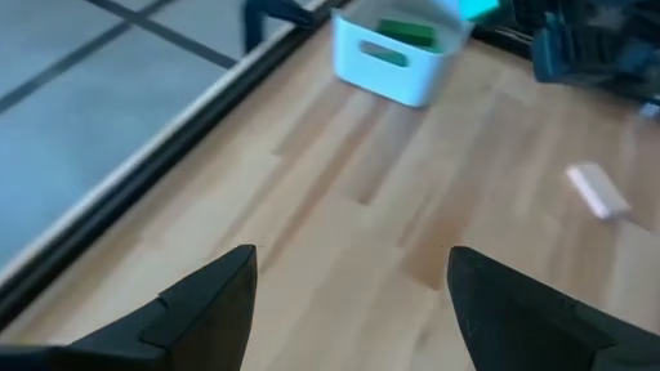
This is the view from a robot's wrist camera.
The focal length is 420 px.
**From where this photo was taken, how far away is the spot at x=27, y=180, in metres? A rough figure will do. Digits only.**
1.40

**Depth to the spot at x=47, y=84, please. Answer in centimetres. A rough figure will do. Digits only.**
169

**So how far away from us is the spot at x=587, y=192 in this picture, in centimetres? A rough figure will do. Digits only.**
43

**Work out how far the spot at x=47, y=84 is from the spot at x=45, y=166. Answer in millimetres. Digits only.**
459

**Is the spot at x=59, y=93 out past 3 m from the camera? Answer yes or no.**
No

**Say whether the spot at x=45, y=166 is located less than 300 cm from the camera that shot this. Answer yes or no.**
Yes

